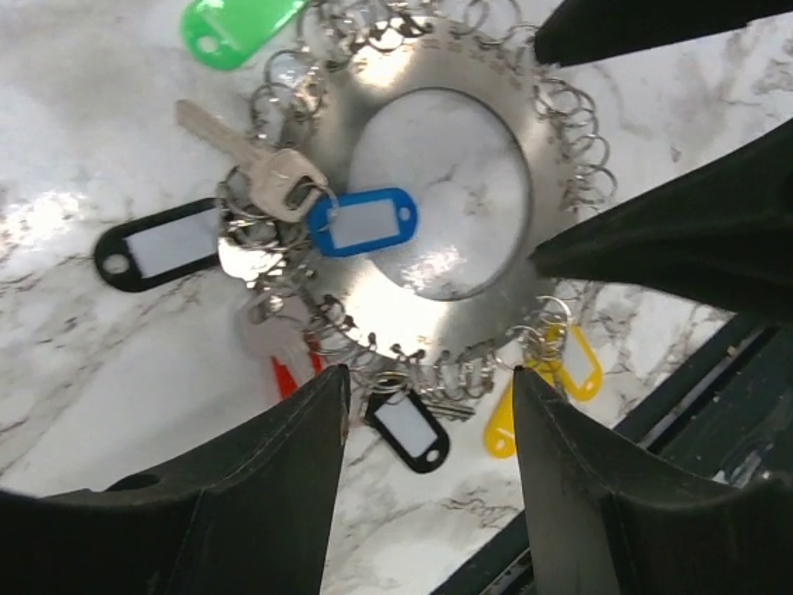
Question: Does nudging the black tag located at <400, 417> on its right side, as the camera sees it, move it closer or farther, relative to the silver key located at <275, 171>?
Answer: Closer.

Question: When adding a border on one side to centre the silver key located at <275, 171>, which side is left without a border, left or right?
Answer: Right.

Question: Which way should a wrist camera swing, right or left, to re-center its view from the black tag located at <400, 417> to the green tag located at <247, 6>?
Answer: Left.

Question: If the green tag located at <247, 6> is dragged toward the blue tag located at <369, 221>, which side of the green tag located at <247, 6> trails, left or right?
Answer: Left.

